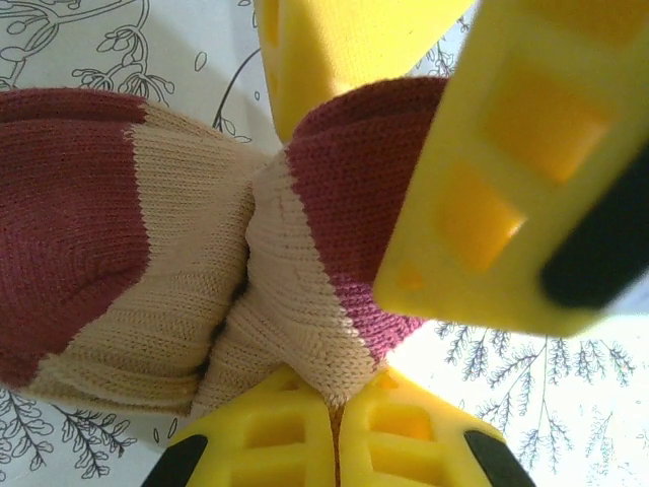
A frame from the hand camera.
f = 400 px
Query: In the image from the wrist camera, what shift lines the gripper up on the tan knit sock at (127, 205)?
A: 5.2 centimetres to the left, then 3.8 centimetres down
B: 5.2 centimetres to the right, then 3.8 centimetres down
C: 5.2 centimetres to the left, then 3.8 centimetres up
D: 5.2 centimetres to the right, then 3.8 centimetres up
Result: C: 5.2 centimetres to the left, then 3.8 centimetres up
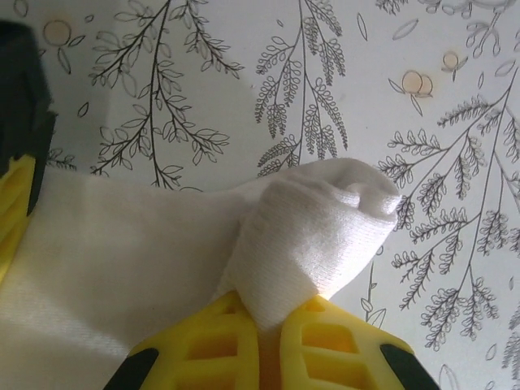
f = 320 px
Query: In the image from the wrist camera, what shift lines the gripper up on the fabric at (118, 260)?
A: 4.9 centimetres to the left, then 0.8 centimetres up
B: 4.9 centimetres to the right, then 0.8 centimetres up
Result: A: 4.9 centimetres to the left, then 0.8 centimetres up
